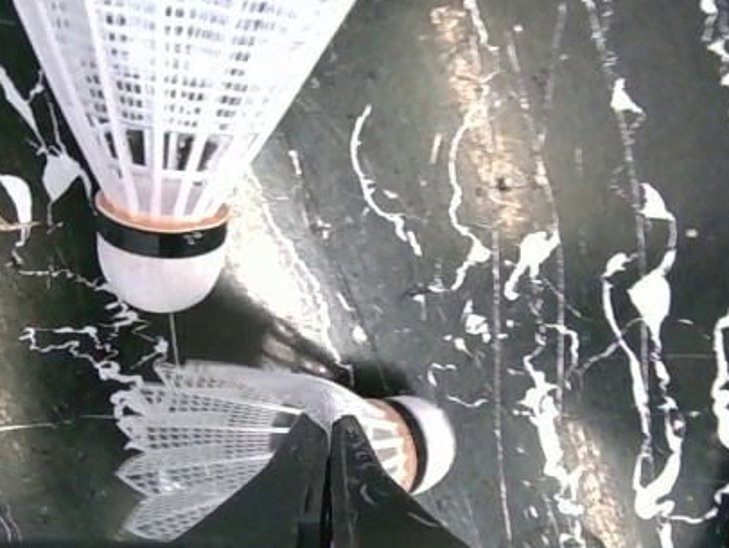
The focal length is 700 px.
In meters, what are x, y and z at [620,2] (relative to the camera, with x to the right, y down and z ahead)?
(0.067, -0.070, 0.191)

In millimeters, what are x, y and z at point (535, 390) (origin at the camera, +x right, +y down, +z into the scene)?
(52, 36, 214)

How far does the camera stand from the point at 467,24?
177 mm

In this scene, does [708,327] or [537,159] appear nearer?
[537,159]

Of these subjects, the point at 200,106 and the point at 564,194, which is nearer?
the point at 200,106

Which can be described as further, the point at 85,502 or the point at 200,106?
the point at 85,502

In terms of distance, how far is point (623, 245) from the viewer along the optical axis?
212 millimetres

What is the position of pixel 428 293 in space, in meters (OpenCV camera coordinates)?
(0.017, 0.006, 0.192)

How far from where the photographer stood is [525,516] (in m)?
0.226

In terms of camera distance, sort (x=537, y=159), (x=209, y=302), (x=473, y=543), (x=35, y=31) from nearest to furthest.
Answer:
(x=35, y=31) → (x=209, y=302) → (x=537, y=159) → (x=473, y=543)

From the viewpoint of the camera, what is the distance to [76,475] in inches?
6.59

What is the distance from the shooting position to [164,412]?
172mm

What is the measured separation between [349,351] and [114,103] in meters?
0.093

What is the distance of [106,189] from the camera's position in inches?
5.32

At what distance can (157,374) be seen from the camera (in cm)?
16.9

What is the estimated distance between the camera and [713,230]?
0.224 meters

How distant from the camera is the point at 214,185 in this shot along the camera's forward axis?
5.32 inches

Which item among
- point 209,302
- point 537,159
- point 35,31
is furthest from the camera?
point 537,159

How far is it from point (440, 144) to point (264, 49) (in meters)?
0.074

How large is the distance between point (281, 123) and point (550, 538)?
0.537 ft

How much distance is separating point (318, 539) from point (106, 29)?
0.082m
